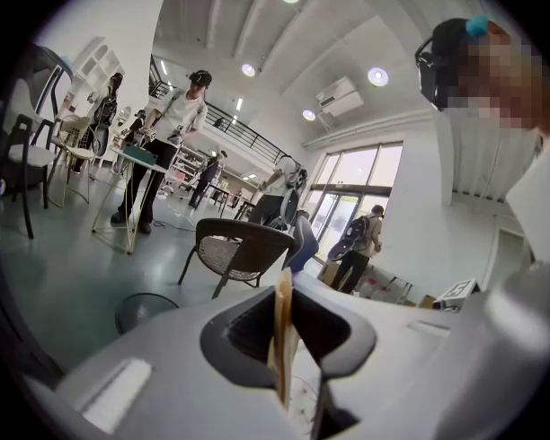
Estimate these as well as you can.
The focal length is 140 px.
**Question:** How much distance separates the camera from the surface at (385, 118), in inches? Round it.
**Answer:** ~100 inches.

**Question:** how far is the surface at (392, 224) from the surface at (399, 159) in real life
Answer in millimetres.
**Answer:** ~1981 millimetres.

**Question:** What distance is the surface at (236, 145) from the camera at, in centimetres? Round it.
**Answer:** ~458 centimetres.

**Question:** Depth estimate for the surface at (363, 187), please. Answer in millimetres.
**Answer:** ~3385 millimetres.

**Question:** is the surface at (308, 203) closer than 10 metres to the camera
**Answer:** Yes.

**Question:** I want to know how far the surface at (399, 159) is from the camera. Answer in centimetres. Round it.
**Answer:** ~264 centimetres.

